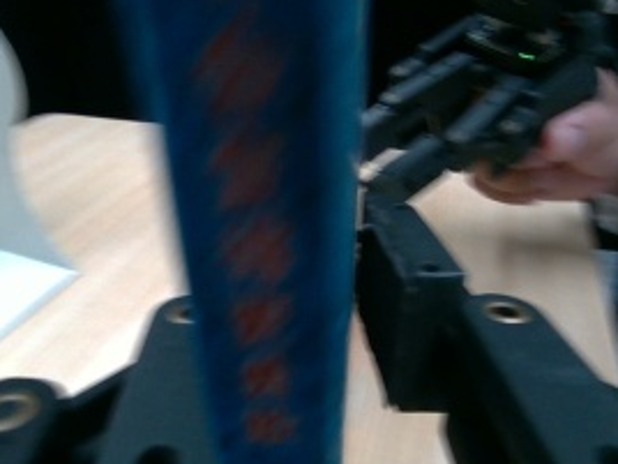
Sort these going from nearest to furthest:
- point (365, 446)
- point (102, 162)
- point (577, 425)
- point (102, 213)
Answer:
point (577, 425) < point (365, 446) < point (102, 213) < point (102, 162)

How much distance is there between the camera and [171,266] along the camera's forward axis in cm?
33.8

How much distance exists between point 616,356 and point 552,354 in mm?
249

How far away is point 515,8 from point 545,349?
232 millimetres

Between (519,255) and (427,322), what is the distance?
0.301 m

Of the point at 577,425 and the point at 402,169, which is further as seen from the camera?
the point at 402,169

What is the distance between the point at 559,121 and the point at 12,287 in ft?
1.078

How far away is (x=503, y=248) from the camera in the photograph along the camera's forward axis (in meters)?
0.359

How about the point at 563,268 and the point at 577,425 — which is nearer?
the point at 577,425

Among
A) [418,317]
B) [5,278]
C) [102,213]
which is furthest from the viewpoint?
[102,213]

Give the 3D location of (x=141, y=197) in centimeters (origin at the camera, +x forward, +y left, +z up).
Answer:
(42.3, 14.3, 2.9)

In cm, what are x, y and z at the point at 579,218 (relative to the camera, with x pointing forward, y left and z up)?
(39.6, -20.8, 1.0)

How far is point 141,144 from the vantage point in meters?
0.527

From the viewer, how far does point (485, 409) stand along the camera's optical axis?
0.066 meters

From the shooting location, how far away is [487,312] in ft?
0.250

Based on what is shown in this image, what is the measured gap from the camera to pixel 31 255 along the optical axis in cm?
33.9

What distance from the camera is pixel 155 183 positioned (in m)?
0.445

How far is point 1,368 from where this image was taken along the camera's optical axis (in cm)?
25.8

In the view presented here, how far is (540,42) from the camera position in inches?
9.76

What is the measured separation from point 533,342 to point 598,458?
0.74 inches

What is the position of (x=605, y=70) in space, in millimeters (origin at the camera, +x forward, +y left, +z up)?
(247, -140, 77)

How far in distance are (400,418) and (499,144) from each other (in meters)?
0.133

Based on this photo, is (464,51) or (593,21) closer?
(593,21)
